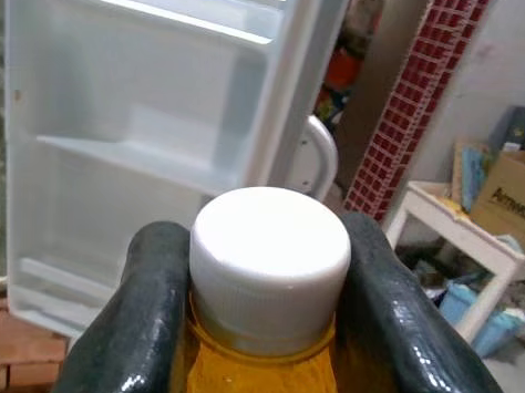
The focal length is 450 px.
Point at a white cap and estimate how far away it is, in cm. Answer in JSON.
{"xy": [270, 250], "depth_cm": 7.4}
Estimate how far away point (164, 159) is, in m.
0.664
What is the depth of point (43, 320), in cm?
78.2
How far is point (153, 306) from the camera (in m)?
0.068
